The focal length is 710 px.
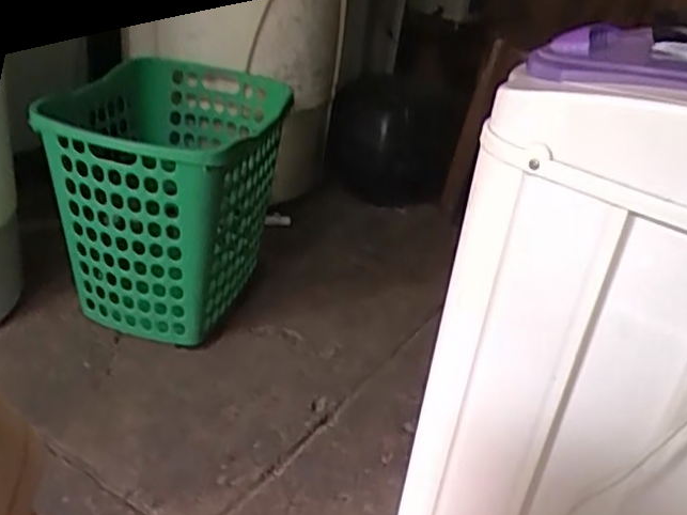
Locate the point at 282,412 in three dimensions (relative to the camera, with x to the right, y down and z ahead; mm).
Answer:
(-101, 259, 1183)

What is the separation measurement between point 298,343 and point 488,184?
2.841 feet

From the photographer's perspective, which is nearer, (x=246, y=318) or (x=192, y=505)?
(x=192, y=505)

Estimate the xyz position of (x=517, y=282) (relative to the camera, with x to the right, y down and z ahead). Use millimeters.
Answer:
(140, 20, 570)

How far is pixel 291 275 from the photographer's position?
4.753 ft

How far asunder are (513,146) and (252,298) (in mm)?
993

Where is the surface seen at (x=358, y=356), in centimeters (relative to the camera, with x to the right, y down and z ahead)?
(2.8, 18.4, 132.2)

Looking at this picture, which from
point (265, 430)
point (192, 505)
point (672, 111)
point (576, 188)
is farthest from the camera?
point (265, 430)

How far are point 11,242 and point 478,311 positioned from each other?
0.989 metres

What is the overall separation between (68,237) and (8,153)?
0.184 metres

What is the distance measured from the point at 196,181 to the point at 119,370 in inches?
14.98

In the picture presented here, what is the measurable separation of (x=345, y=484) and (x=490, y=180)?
679mm

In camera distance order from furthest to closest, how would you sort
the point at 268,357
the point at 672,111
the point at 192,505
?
the point at 268,357 → the point at 192,505 → the point at 672,111

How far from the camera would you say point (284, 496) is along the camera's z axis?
1056 mm

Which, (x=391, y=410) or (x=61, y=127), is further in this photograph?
(x=391, y=410)

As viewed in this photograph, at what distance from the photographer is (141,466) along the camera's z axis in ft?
3.442

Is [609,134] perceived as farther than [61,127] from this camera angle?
No

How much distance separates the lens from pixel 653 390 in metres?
0.523

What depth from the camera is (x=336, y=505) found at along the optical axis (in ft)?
3.481

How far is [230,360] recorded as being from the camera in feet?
4.203

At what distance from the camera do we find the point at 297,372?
49.80 inches

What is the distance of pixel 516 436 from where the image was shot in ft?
2.098

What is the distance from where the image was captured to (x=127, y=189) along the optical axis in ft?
3.622
